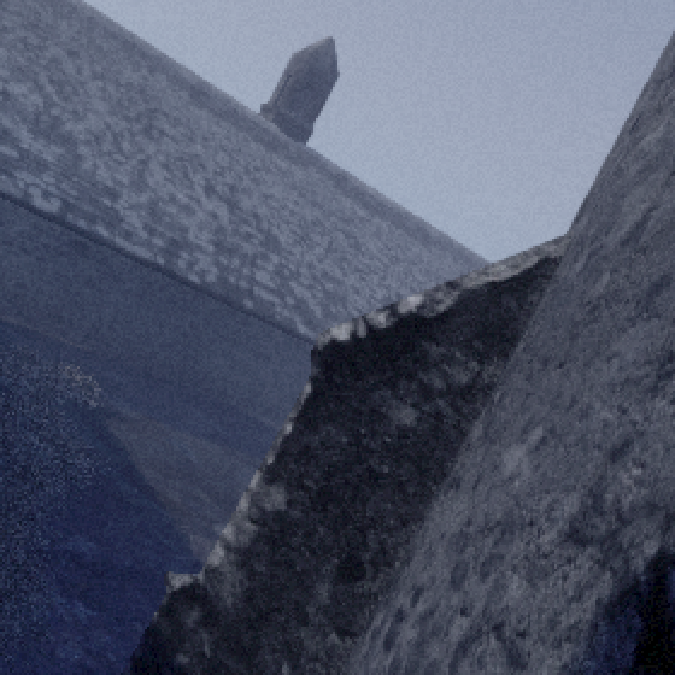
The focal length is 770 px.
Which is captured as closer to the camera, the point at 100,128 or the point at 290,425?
the point at 290,425

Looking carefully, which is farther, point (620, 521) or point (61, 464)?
point (61, 464)

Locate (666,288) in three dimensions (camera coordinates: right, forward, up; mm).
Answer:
(915, 2354, 155)

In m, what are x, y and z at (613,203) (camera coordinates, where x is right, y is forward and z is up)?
(1.22, 3.66, 0.62)

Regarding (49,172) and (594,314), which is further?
(49,172)

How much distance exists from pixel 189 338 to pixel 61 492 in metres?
12.0

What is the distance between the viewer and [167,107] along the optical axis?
24.3 metres

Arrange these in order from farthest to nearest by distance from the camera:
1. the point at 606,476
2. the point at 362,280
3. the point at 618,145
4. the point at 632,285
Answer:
the point at 362,280 → the point at 618,145 → the point at 632,285 → the point at 606,476

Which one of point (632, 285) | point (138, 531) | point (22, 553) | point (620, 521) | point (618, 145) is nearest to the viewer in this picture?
point (620, 521)

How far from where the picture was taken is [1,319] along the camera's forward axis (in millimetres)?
18333

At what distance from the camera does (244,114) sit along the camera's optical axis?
27511mm

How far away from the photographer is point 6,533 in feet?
26.5

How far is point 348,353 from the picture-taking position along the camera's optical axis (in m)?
4.74

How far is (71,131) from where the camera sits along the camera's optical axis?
2037 cm

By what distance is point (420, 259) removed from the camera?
106ft

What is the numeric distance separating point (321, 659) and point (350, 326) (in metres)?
1.85

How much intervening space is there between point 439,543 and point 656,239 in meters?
1.62

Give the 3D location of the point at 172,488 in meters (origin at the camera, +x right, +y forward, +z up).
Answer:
(-3.01, 13.78, -2.64)

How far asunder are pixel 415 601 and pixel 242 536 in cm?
169

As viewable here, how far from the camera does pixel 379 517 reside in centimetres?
443

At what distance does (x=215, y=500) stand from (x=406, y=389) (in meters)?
10.7

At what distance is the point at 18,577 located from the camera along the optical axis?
782 centimetres

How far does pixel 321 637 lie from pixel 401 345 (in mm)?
1659
